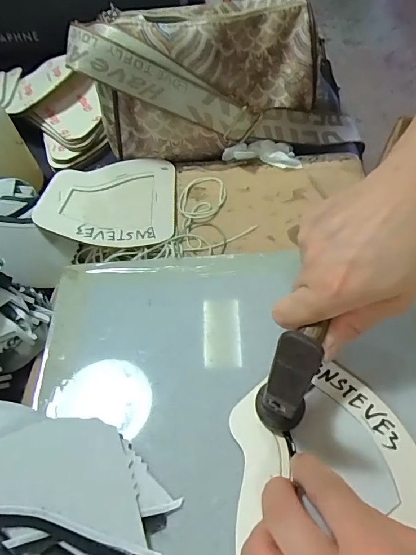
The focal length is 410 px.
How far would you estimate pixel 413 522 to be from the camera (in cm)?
21.5

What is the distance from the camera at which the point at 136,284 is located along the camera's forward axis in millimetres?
329

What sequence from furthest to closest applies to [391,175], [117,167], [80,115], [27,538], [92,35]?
[80,115]
[117,167]
[92,35]
[391,175]
[27,538]

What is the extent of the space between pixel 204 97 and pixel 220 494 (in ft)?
1.097

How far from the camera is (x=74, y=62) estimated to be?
1.225 ft

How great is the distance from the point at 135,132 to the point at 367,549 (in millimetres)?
384

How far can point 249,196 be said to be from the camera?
408 mm

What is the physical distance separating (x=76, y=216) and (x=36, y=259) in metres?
0.051

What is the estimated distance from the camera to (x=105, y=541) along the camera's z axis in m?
0.211

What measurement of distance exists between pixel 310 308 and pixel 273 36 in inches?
11.73

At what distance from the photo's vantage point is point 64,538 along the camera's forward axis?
8.19 inches

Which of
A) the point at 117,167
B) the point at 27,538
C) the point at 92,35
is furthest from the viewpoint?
the point at 117,167

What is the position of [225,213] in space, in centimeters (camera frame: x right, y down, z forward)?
(1.7, -6.2, 39.7)

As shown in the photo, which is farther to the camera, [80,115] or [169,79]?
[80,115]

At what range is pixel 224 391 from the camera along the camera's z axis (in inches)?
10.64

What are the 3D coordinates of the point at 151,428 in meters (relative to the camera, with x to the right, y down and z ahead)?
(-0.036, 0.096, 0.259)

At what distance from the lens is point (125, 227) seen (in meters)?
0.367

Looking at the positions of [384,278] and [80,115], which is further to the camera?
[80,115]

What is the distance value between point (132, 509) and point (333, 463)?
117 mm

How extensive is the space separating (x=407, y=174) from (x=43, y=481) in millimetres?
262

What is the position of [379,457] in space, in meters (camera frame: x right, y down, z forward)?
(0.099, 0.104, 0.237)

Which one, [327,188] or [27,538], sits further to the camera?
[327,188]

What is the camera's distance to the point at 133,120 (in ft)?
1.353
